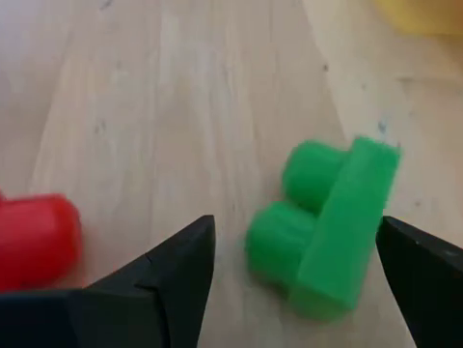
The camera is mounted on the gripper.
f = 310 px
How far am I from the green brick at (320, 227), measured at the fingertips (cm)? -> 1.2 centimeters from the fingertips.
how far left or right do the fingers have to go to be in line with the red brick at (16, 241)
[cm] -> 8.0 centimeters to the left to line up with the red brick at (16, 241).
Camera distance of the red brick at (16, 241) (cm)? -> I'd say 8.6 centimeters.
